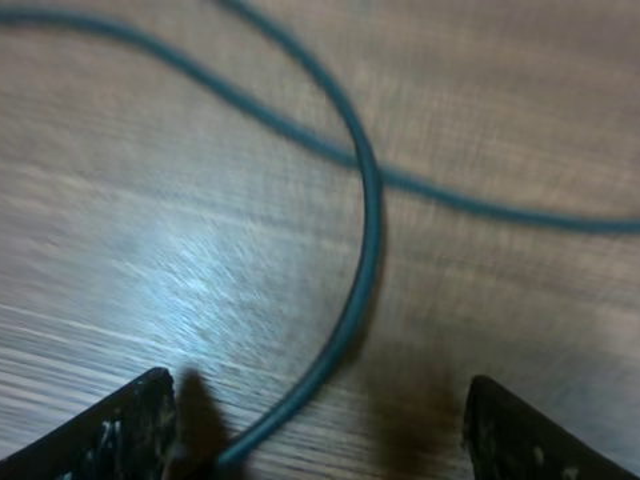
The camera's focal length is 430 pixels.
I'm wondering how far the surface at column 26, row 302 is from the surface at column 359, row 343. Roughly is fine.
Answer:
Around 9 centimetres.
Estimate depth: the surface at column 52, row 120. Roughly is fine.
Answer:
12 centimetres or so.
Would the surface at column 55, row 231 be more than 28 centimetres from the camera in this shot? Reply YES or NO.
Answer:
NO
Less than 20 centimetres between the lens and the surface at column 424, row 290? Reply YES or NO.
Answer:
YES
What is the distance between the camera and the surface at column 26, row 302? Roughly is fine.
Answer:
11 centimetres from the camera.
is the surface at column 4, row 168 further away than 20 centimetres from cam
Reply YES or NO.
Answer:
NO
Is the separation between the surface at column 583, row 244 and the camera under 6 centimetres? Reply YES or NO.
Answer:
NO
